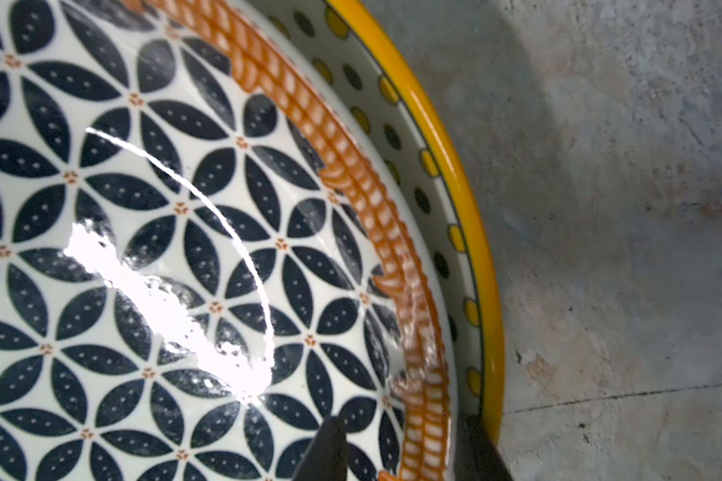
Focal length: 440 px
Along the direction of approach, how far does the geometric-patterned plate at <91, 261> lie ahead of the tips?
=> Approximately 3.8cm
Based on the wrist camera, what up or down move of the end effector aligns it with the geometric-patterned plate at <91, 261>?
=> Up: 1.7cm
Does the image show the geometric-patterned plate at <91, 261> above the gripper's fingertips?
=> Yes
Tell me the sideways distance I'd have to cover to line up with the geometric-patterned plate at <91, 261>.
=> Left: 8.1cm
